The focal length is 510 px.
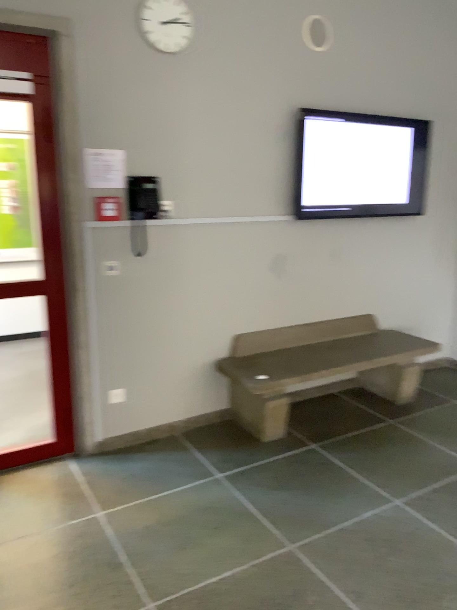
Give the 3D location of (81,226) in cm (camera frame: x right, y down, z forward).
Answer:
(-83, -41, 289)

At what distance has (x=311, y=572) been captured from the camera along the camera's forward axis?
7.16 ft

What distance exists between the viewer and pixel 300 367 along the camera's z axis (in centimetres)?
342

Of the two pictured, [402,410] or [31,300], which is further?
[402,410]

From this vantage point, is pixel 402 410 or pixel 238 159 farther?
pixel 402 410

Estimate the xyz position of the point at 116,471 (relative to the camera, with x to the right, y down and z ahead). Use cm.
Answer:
(-64, 100, 294)

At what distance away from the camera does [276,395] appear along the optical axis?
3.23 metres

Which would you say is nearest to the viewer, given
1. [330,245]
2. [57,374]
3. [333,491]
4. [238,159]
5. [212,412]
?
[333,491]

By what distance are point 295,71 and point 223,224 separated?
1.13m

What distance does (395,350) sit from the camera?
3787mm

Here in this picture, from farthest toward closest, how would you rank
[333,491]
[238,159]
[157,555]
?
[238,159]
[333,491]
[157,555]

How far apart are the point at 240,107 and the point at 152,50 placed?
655mm

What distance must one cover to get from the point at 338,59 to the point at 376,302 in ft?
6.21

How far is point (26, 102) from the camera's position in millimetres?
2674

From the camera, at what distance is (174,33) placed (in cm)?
288

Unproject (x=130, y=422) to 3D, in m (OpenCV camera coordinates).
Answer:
(-0.63, 0.80, 3.30)

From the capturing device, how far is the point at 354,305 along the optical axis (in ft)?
13.6

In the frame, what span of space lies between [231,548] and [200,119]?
2.40 metres

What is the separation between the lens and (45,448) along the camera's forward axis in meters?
3.11

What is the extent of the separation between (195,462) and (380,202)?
7.68 feet

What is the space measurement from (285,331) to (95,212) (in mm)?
1649

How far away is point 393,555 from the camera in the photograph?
7.48 feet

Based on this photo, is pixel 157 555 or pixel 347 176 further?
pixel 347 176
